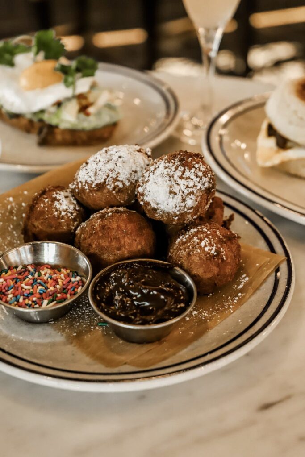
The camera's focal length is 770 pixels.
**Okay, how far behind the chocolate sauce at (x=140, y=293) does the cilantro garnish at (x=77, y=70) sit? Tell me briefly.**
The gap is 27.9 cm.

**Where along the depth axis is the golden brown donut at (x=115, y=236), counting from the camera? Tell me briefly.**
Approximately 47.2 cm.

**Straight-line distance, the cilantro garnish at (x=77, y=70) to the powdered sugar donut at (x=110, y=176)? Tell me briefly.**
It comes to 25.6 cm.

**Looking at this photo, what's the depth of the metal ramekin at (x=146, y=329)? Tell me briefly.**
42.0 cm, roughly.

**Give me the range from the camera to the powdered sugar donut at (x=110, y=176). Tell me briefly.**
49.0 cm, roughly.

